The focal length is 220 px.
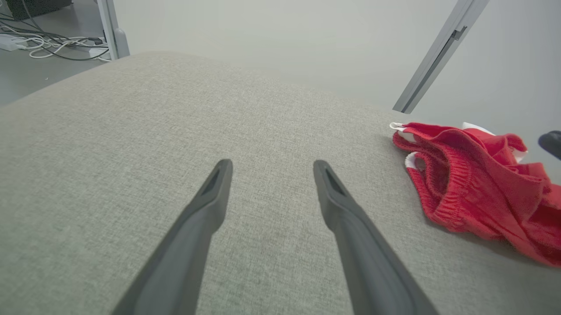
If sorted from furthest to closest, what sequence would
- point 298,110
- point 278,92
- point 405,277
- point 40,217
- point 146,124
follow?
point 278,92
point 298,110
point 146,124
point 40,217
point 405,277

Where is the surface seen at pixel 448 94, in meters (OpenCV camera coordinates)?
(0.491, -0.165, 0.608)

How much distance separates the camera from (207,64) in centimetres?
36.8

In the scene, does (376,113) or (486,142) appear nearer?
(486,142)

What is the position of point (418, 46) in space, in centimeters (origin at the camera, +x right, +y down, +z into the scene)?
(36.3, -27.4, 54.7)

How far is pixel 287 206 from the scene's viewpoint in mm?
174

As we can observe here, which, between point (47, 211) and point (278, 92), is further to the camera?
point (278, 92)

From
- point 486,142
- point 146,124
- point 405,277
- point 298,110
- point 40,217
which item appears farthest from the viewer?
point 298,110

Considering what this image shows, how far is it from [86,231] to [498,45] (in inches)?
32.91

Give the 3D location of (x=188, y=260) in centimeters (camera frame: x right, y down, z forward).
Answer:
(-2.6, 3.2, 6.1)

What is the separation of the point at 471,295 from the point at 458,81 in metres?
0.638

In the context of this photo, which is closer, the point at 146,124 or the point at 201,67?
the point at 146,124

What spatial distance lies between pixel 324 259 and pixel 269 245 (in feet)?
0.132

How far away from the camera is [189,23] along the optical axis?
0.656m

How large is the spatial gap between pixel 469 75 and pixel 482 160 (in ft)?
1.894

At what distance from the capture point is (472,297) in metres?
0.146

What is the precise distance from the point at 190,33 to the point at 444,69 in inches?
29.75

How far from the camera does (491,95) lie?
57.7 centimetres

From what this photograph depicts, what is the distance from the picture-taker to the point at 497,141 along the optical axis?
0.171m

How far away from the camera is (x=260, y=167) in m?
0.199

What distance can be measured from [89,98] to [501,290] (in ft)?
1.425

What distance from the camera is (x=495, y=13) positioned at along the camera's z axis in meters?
0.473

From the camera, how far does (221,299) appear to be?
12.5cm
